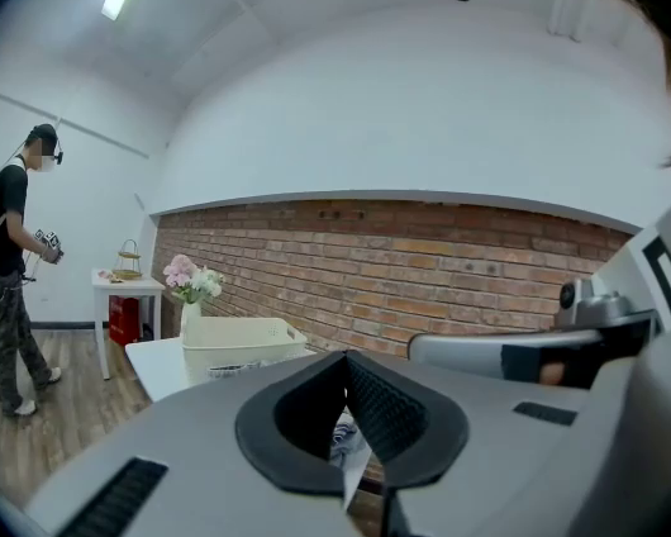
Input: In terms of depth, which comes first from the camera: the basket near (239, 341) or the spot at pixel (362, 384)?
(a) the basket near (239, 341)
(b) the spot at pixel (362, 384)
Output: b
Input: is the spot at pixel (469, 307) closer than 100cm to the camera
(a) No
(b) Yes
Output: b
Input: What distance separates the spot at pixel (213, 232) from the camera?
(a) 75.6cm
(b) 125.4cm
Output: b
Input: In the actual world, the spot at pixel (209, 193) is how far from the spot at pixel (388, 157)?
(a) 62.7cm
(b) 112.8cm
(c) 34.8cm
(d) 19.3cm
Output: b
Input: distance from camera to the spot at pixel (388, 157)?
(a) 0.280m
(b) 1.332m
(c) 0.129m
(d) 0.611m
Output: d
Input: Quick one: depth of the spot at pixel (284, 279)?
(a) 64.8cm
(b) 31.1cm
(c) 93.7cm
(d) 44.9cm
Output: c
